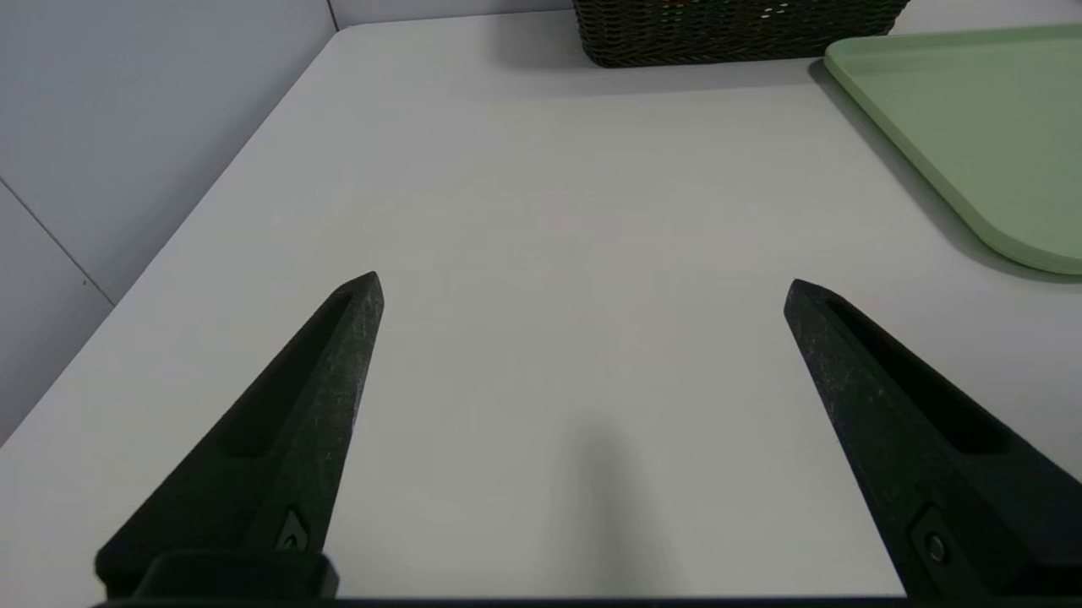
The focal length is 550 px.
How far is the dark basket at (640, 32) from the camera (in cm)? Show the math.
Actual size ≈ 23.0 cm
Edge pixels: (580, 33), (882, 33)
Apparent size = 882 - 580 = 302 px
Depth = focal length * actual size / apparent size = 550 * 23.0 / 302 = 41.9 cm
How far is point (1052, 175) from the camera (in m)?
0.29
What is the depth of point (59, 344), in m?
0.26
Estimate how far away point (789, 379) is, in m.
0.21
